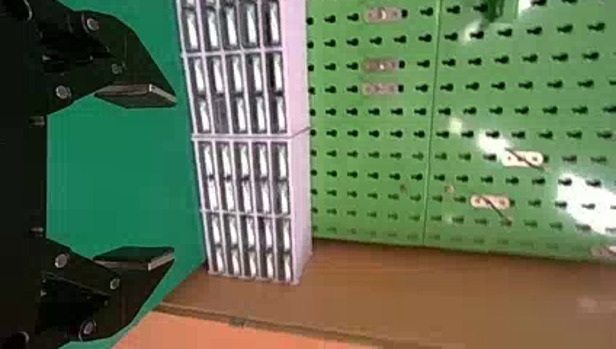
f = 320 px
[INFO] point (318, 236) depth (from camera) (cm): 82.4
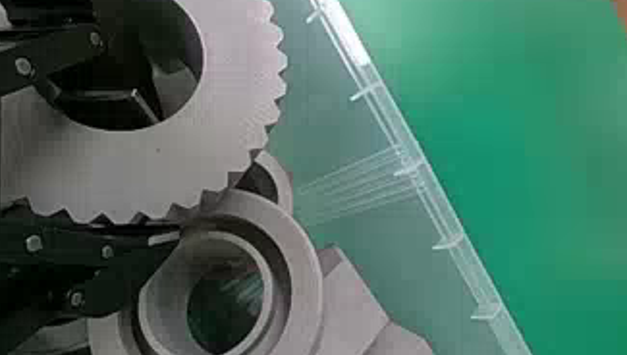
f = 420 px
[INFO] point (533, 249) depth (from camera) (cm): 48.6
